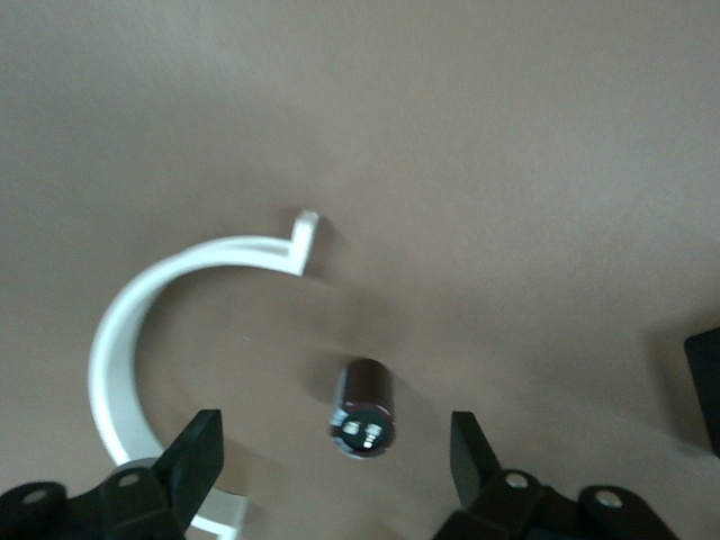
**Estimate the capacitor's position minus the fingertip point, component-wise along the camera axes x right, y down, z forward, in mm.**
10, -3, 18

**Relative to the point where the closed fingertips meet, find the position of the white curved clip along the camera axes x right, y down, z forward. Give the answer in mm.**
-112, 23, 62

